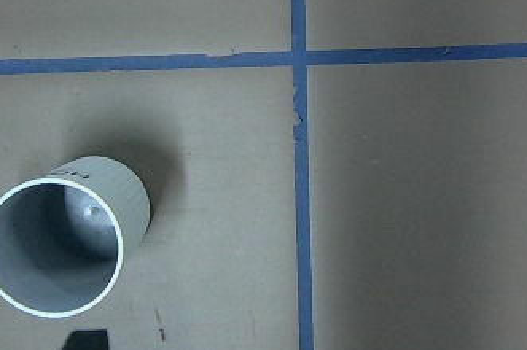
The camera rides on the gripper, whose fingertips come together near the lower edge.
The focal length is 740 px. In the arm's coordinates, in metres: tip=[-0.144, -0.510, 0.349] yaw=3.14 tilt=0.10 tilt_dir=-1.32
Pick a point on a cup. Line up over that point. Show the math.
Cup: pixel (56, 239)
Spot straight below the gripper: (307, 155)
Offset right in the picture ≈ -0.175 m
Offset up in the picture ≈ -0.054 m
Picture right, in the arm's axes = (cos(yaw), sin(yaw)) = (cos(3.14), sin(3.14)) = (-1.000, 0.002)
Picture up, in the arm's axes = (-sin(yaw), cos(yaw)) = (-0.002, -1.000)
Move = offset right × picture right + offset up × picture up = -0.175 × (-1.000, 0.002) + (-0.054) × (-0.002, -1.000) = (0.175, 0.054) m
Goal = tip + move = (-0.144, -0.510) + (0.175, 0.054) = (0.031, -0.456) m
Length of the move = √(0.175² + 0.054²) = 0.183 m
Already lined up (within 0.02 m)? 0.183 ≥ 0.02, so no
